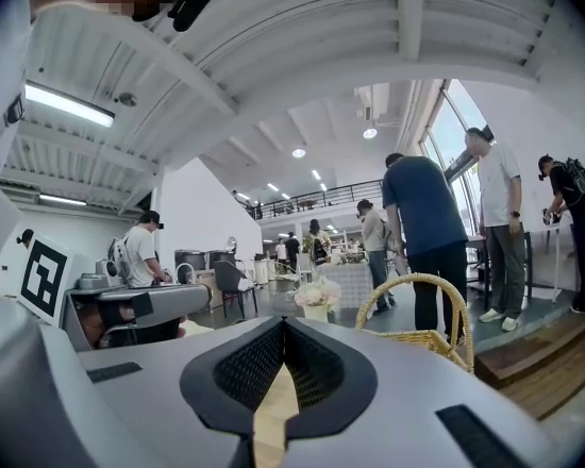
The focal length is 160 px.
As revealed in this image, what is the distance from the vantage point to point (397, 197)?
3.347 ft

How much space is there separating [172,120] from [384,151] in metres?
6.121

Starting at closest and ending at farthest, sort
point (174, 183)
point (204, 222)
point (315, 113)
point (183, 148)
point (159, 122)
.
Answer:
point (159, 122) < point (183, 148) < point (174, 183) < point (204, 222) < point (315, 113)

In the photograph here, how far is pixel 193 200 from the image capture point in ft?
8.865

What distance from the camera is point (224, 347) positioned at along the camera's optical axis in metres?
0.065

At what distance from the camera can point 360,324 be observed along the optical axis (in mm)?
171

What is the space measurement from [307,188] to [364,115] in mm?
3184

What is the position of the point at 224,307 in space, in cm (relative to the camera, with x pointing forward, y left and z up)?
(210.9, 98.1, -107.7)

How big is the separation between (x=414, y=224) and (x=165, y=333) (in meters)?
1.243

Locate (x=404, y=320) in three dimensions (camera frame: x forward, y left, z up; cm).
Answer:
(135.0, -116.5, -88.9)

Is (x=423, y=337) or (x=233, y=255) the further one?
(x=233, y=255)

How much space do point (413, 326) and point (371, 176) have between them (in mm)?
5298

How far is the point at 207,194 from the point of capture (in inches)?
125.52

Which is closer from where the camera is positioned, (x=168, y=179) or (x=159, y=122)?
(x=159, y=122)

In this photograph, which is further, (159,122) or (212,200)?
(212,200)

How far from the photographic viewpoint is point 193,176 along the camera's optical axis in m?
2.755

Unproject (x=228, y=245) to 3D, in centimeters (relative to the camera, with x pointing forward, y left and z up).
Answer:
(359.3, 150.3, -25.9)

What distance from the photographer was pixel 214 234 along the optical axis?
3194 mm

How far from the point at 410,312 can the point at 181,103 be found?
3.492 meters

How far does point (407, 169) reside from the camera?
0.915 metres

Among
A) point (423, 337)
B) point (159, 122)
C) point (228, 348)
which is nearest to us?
point (228, 348)

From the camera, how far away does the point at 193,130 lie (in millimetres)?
1675

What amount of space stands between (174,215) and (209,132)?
1.400m
